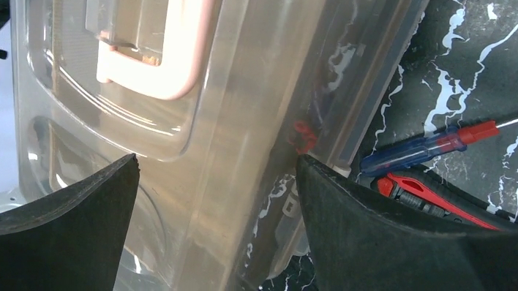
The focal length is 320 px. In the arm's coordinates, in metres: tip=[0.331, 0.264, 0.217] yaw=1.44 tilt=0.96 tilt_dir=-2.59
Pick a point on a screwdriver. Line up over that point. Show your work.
Screwdriver: pixel (415, 151)
Where the gripper would land: (351, 107)
Error right in the image ≈ 0.058 m
Error up in the image ≈ -0.031 m
Image right, in the arm's axes = (cos(yaw), sin(yaw)) = (cos(1.44), sin(1.44)) = (0.130, 0.991)
Image up, in the arm's axes = (-sin(yaw), cos(yaw)) = (-0.991, 0.130)
Move = error right × image right + error up × image up = 0.058 × (0.130, 0.991) + (-0.031) × (-0.991, 0.130) = (0.038, 0.053) m
Goal = tip + move = (0.331, 0.264) + (0.038, 0.053) = (0.369, 0.317) m
Length of the move = √(0.038² + 0.053²) = 0.065 m
Already lined up (within 0.02 m)? 0.065 ≥ 0.02, so no
